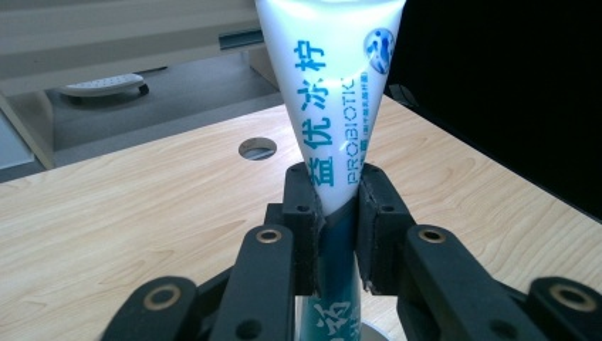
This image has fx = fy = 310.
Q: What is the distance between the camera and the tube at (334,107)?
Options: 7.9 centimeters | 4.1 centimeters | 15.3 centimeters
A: 7.9 centimeters
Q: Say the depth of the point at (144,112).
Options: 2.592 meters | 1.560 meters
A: 1.560 meters
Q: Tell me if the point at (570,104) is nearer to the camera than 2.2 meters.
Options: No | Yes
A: Yes
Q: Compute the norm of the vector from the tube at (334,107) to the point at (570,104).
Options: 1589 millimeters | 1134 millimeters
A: 1134 millimeters
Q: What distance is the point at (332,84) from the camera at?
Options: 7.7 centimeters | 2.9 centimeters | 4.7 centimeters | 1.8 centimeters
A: 7.7 centimeters
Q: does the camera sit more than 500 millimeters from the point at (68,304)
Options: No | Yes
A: No
